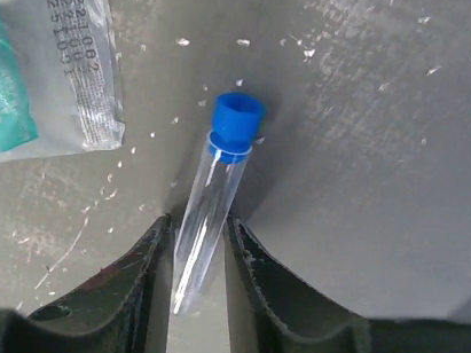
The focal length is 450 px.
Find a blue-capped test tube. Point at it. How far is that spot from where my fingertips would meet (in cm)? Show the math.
Where the fingertips would meet: at (199, 224), depth ≈ 14.9 cm
Blue-capped test tube: at (237, 116), depth ≈ 11.9 cm
Ahead = object depth - fingertip depth = 11.9 - 14.9 = -3.0 cm
Right of the fingertips ≈ 1.1 cm
Down from the fingertips ≈ -3.3 cm
Distance = √(ahead² + right² + down²) = √((-3.0)² + 1.1² + (-3.3)²) = 4.6 cm
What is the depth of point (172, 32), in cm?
11.8
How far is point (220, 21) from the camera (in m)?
0.12
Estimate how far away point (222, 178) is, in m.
0.13
